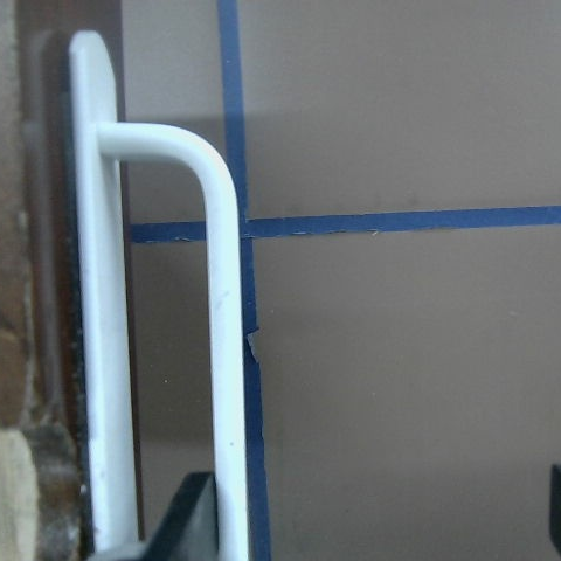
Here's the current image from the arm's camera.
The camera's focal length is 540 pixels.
What's the left-right separation from the fingertips to the white bar handle at (106,140)? Reply in plain English.
Answer:
About 73mm left.
Does pointing the jaws straight at the white bar handle at (106,140) require an upward or a downward shift in the gripper camera image? Reply in plain English.
Answer:
Up, toward the white bar handle at (106,140).
